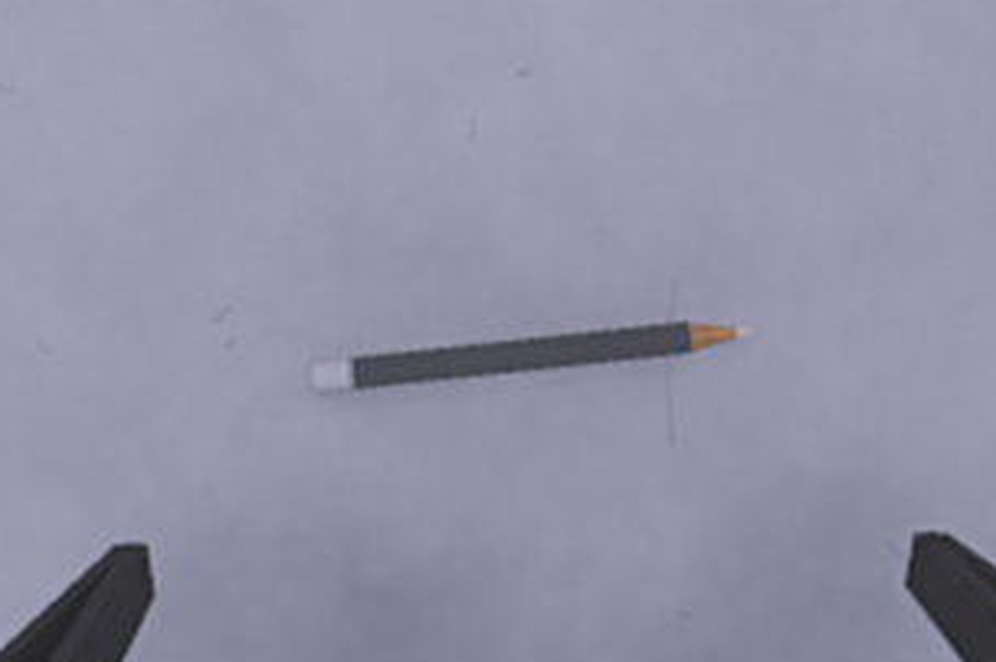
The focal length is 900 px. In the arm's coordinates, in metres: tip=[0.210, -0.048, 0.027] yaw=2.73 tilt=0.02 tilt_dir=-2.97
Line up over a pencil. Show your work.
Pencil: at (516, 355)
Going straight down, the gripper lands at: (499, 385)
Gap right in the picture ≈ 0.003 m
Gap up in the picture ≈ 0.010 m
Picture right, in the arm's axes = (cos(yaw), sin(yaw)) = (cos(2.73), sin(2.73)) = (-0.916, 0.400)
Picture up, in the arm's axes = (-sin(yaw), cos(yaw)) = (-0.400, -0.916)
Move = gap right × picture right + gap up × picture up = 0.003 × (-0.916, 0.400) + 0.010 × (-0.400, -0.916) = (-0.007, -0.008) m
New position = tip + move = (0.210, -0.048) + (-0.007, -0.008) = (0.203, -0.056) m
Length of the move = √((-0.007)² + (-0.008)²) = 0.011 m
Lined up already (within 0.02 m)? 0.011 < 0.02, so yes
